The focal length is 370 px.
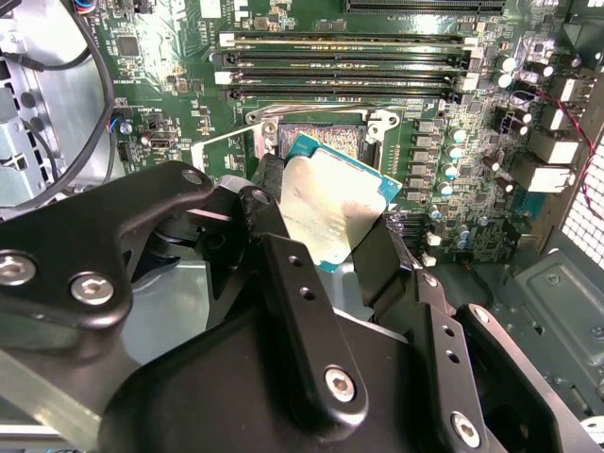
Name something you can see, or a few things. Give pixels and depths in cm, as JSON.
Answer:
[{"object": "cpu", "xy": [331, 212], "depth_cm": 14.4}]

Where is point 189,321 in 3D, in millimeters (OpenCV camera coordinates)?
(-76, 66, 254)

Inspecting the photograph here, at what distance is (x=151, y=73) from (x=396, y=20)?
15.5 centimetres

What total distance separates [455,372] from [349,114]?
7.77 inches

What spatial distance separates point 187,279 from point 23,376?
0.790 feet

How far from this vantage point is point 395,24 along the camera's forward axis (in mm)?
220

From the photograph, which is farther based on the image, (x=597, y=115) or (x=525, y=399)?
(x=597, y=115)

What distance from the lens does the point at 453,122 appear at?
0.821ft

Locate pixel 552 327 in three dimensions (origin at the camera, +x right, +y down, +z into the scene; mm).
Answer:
(151, 62, 221)

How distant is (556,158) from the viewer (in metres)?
0.234

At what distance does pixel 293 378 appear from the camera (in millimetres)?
64

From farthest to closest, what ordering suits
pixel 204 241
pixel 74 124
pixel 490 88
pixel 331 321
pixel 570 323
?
pixel 74 124 > pixel 490 88 > pixel 570 323 > pixel 204 241 > pixel 331 321

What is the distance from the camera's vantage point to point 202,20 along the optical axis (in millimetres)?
220

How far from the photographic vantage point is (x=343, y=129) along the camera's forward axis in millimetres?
252

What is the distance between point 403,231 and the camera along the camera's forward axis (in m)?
0.296

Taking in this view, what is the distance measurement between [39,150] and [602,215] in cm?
37.4

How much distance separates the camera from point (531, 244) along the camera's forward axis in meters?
0.272
